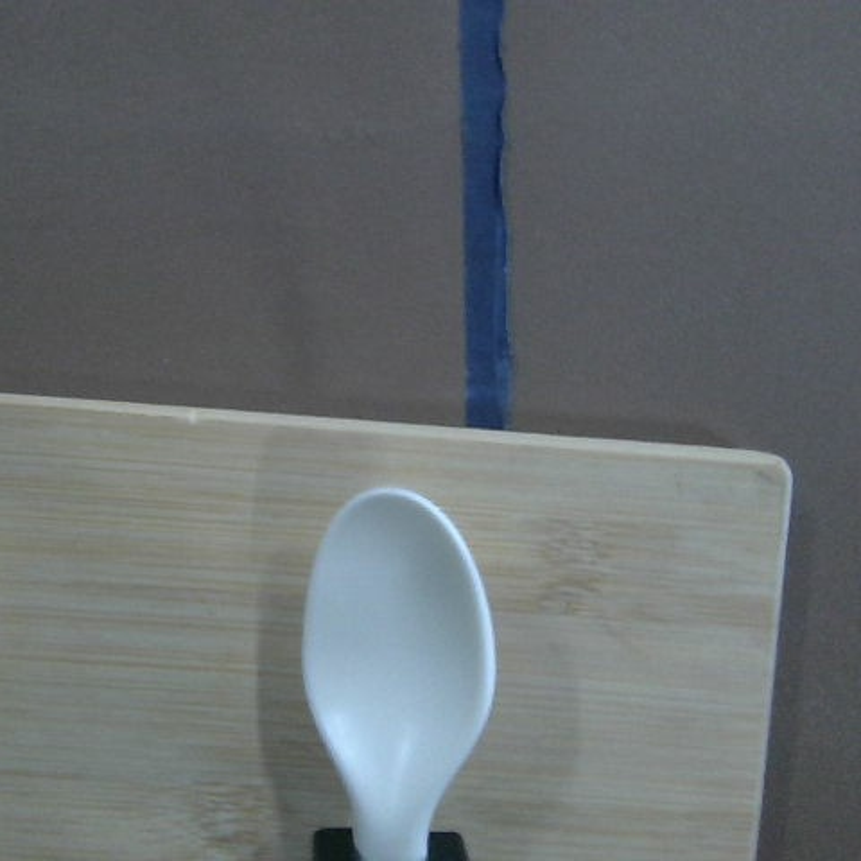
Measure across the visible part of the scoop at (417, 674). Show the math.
Physical span ≈ 3.3 cm
Opposite edges: (304, 674), (494, 674)
Span in the image = 494 - 304 = 190 px
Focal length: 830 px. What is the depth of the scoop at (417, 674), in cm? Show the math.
Distance from the camera = focal length · physical span / span in the image = 830 · 3.3 / 190 = 14.4 cm
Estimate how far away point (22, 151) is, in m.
0.176
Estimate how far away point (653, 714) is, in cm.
16.4
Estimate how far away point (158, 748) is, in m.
0.162
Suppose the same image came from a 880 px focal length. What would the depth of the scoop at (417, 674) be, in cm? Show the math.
Distance from the camera = focal length · physical span / span in the image = 880 · 3.3 / 190 = 15.3 cm
